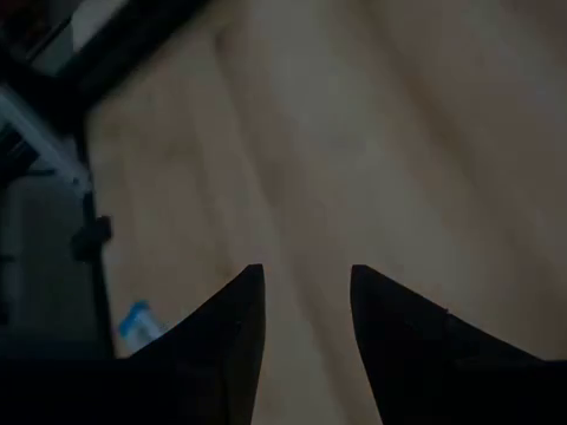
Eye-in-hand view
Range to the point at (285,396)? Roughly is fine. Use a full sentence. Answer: The depth of the point at (285,396) is 26cm.
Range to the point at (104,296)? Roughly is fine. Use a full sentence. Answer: The depth of the point at (104,296) is 38cm.
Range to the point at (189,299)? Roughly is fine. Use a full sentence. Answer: The depth of the point at (189,299) is 33cm.
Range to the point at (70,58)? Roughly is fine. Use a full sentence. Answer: The depth of the point at (70,58) is 48cm.
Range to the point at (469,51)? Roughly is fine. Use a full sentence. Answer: The depth of the point at (469,51) is 25cm.
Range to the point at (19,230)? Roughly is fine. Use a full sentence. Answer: The depth of the point at (19,230) is 49cm.
